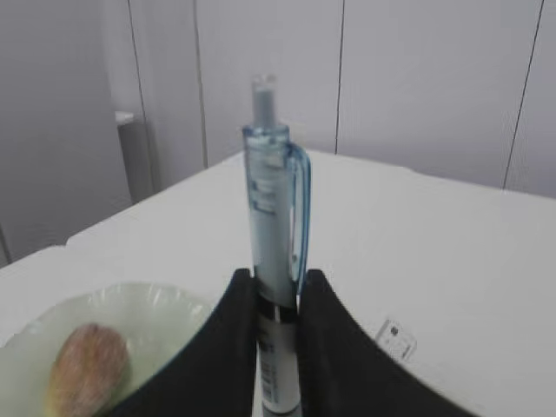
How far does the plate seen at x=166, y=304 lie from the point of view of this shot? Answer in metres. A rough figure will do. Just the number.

0.52

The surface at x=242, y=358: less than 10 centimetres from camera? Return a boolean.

true

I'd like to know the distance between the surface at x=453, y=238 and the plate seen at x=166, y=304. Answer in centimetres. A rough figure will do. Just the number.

47

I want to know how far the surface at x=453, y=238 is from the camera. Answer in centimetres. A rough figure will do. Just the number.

71

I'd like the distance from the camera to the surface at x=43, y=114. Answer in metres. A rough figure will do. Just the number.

1.18

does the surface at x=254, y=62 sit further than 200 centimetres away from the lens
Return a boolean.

false

